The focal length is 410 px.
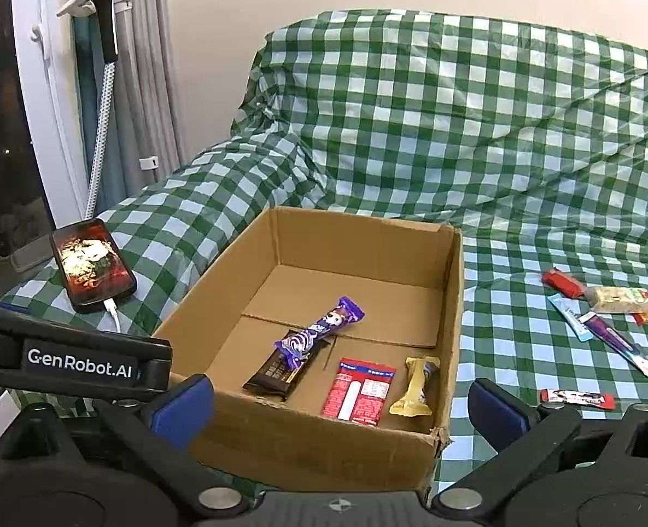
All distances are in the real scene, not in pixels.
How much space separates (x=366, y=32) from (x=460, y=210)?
41.2 centimetres

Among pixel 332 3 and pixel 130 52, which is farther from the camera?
pixel 332 3

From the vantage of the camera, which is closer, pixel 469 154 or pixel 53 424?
pixel 53 424

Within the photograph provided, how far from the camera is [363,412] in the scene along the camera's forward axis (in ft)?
1.284

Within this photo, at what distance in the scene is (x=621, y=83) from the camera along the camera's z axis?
1.992 feet

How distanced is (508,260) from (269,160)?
473mm

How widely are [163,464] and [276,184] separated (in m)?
0.696

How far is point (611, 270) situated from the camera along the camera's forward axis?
0.632 metres

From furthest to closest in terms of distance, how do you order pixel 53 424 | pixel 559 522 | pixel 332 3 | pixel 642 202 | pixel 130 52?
pixel 332 3 → pixel 130 52 → pixel 642 202 → pixel 53 424 → pixel 559 522

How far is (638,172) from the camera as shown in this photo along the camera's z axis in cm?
63.6

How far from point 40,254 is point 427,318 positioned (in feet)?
4.371

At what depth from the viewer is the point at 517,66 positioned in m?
0.675

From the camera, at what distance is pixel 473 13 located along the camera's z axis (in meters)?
0.751

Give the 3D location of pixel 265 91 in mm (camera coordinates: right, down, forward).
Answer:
(-133, -386, 857)

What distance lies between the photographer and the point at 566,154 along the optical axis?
2.229 ft

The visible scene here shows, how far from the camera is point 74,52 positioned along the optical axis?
80.8cm

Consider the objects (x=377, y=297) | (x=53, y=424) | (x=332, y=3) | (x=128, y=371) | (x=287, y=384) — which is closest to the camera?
(x=53, y=424)

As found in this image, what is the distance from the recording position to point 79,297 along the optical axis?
366 mm

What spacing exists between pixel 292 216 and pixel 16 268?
1.193 m

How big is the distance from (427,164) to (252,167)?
1.123ft

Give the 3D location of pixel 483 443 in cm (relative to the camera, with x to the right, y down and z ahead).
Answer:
(16.9, 19.0, 38.1)

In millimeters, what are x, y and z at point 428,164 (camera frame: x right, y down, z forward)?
(206, -197, 782)

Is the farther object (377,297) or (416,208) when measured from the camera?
(416,208)
